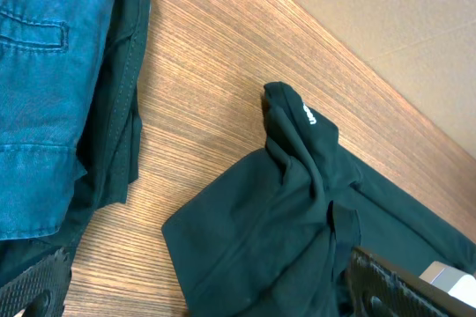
Which image half, left or right, should the arm drop a lid in so it is on the other side from the part of the blue garment at <14, 49>?
Answer: Right
Pushing the blue garment at <14, 49> rightward: does that bring it nearer the image centre?
Answer: Yes
